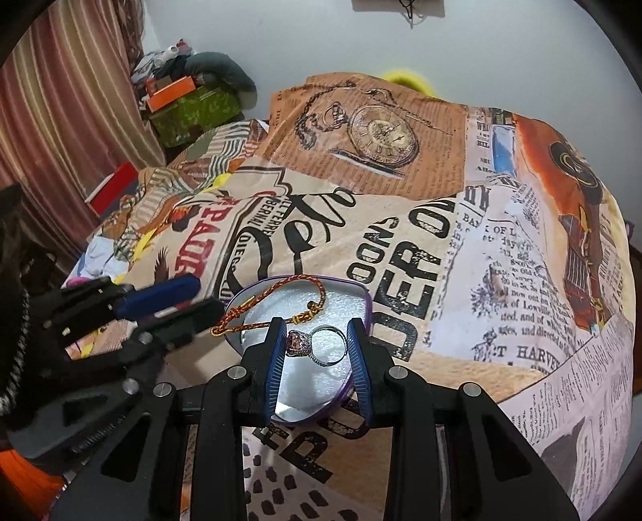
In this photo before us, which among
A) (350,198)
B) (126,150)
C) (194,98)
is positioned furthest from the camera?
(126,150)

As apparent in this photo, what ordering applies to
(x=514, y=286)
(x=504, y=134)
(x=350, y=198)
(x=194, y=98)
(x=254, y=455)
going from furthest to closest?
(x=194, y=98) → (x=504, y=134) → (x=350, y=198) → (x=514, y=286) → (x=254, y=455)

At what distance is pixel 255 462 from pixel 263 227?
0.204 m

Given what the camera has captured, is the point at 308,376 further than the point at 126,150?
No

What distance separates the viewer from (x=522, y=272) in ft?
0.507

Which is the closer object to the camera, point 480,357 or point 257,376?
point 257,376

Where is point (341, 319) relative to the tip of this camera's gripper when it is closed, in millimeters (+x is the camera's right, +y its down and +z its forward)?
(17, -2, 23)

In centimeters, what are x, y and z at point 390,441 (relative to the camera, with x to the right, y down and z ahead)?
(4.3, 9.8, 10.7)

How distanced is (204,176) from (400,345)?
83.5 cm

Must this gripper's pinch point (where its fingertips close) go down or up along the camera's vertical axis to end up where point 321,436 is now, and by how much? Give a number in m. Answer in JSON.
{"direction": "down", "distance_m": 0.070}

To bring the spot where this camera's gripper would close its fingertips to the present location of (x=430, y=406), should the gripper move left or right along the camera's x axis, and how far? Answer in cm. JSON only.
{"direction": "right", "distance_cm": 3.4}

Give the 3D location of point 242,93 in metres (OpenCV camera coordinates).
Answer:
(-0.459, -1.122, 1.287)

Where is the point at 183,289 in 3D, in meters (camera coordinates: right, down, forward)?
(-0.078, 0.015, 0.136)

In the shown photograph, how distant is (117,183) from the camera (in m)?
0.791

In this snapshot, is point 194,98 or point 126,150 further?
point 126,150

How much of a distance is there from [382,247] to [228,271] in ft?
0.449

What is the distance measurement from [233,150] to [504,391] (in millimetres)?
923

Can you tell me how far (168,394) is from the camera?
6.1cm

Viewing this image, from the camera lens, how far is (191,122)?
1101 millimetres

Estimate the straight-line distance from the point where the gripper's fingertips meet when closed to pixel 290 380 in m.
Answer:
0.038

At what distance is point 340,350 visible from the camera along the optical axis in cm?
14.1

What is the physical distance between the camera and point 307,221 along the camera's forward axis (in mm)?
252

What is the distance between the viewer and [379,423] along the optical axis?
0.064 meters

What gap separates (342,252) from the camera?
0.201m

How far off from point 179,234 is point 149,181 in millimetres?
700

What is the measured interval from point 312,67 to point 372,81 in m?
0.869

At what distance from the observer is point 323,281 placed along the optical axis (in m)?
0.163
